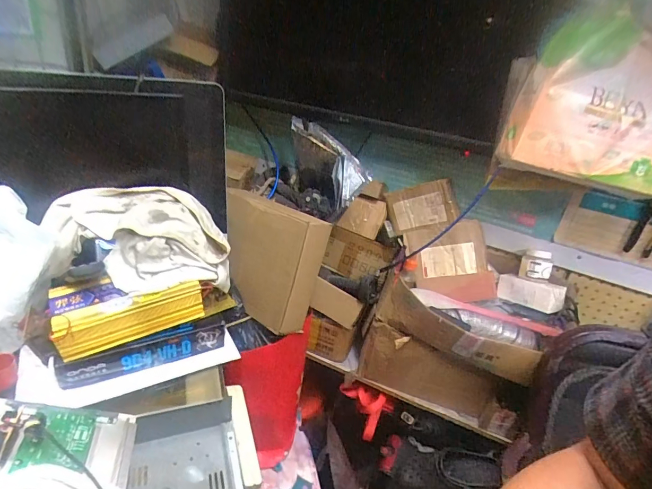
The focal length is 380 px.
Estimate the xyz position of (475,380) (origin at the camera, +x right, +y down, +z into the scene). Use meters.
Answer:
(0.384, 0.349, 0.979)

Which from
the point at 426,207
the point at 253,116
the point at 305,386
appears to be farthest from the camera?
the point at 305,386

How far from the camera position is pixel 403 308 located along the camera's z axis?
3.106ft

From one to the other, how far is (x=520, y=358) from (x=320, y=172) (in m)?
0.72

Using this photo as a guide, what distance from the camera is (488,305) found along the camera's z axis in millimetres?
1004

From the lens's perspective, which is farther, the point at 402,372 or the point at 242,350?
the point at 402,372

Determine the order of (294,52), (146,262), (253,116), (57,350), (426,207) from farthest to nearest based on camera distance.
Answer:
1. (253,116)
2. (426,207)
3. (294,52)
4. (146,262)
5. (57,350)

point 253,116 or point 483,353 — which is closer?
point 483,353

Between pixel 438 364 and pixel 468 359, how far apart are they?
10.1 cm

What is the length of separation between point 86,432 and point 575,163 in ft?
2.92

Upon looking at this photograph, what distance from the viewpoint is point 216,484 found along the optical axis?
489mm

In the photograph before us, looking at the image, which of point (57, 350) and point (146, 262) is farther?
point (146, 262)

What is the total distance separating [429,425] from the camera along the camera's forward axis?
1156 mm

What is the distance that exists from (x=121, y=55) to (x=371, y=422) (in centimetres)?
129.5

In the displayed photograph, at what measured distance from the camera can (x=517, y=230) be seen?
103.6 cm

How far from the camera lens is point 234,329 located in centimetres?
89.7

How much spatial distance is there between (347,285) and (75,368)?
0.68m

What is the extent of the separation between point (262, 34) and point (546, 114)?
58.5 cm

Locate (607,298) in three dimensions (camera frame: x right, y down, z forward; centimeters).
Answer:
(74.4, 14.3, 101.0)

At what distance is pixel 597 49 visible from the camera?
67.5 cm

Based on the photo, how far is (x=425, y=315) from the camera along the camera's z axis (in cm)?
89.5

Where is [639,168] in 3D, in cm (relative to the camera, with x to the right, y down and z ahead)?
(60.0, -14.5, 73.1)

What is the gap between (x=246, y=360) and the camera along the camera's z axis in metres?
0.87
